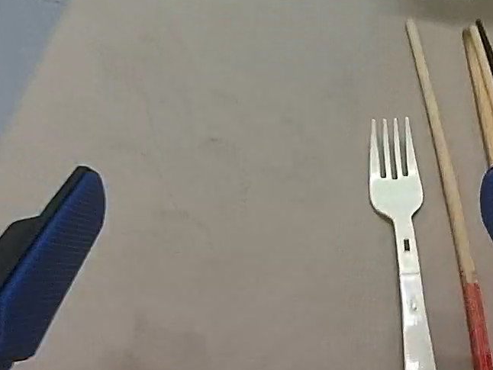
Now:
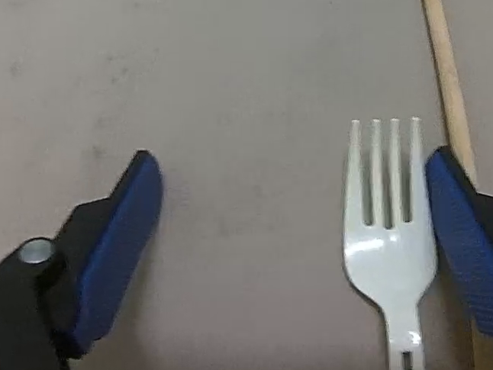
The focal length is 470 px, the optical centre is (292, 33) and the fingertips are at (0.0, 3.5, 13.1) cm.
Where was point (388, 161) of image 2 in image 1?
[392, 142]
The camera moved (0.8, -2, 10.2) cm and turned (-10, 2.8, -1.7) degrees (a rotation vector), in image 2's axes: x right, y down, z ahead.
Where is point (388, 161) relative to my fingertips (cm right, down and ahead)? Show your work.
Same point in image 1: (392, 142)
Lens distortion: small
Corrected for the turn = (392, 142) rotated by (10, -2.8, 1.7) degrees = (364, 60)
Disparity in y = 60 − 161 = -101 px
Pixels from centre = 60 − 33 = 27 px
Depth = (focal length × move down − pixels from centre × move ahead) / disparity = (470 × (-2) − 27 × 10.2) / (-101) = (-940 − 275.4) / (-101) = -1215.4 / (-101) = 12.0 cm
Right of the camera ≈ 2.6 cm
Down from the camera ≈ 3.4 cm
Offset = (right, down, depth) − fingertips = (2.6, 3.4, 12.0) − (0.0, 3.5, 13.1) = (2.6, -0.1, -1.1) cm
If I closed now, would that point be between the fingertips? maybe
